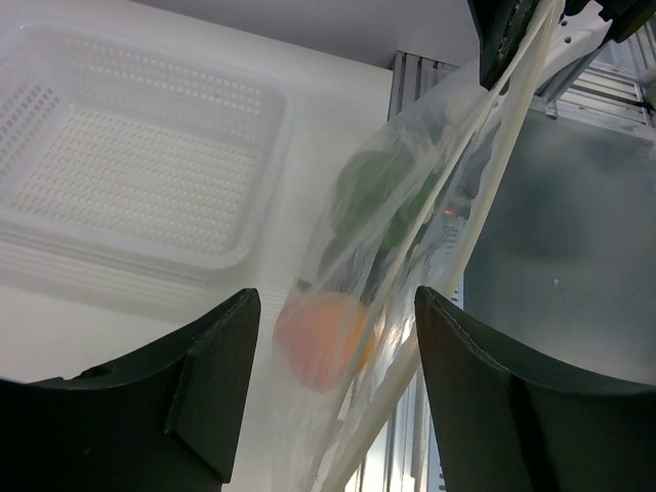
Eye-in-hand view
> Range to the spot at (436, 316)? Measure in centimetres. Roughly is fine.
about 12 centimetres
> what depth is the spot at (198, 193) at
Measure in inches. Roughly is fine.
about 21 inches
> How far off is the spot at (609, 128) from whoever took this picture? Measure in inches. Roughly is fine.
about 29 inches
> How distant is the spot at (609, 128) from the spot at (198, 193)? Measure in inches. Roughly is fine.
about 29 inches
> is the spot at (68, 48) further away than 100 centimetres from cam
no
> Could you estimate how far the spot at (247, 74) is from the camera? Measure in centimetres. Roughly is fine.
about 50 centimetres
